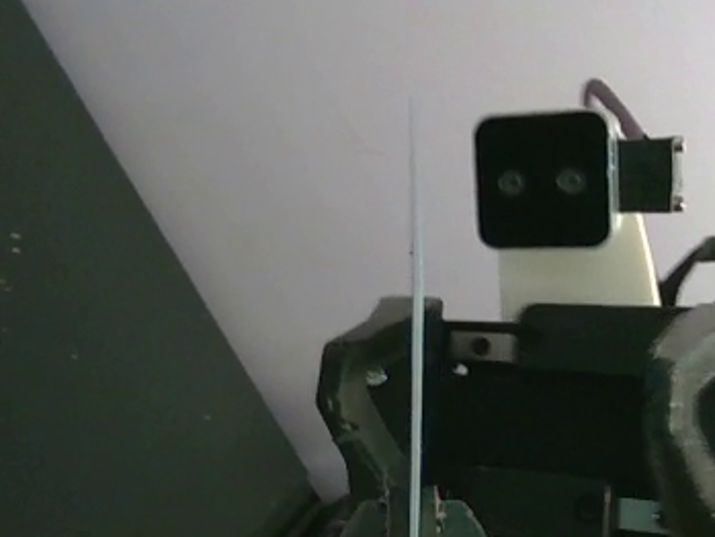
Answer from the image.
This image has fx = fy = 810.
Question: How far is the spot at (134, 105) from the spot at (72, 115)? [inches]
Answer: Approximately 4.5 inches

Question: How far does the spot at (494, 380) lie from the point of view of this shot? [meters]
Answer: Approximately 0.239 meters

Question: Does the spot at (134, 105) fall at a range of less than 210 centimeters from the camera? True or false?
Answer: True

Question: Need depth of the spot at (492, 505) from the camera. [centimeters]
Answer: Approximately 22.4 centimeters

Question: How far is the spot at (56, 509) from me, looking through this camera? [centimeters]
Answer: Approximately 44.5 centimeters

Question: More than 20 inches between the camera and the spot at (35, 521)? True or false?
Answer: False

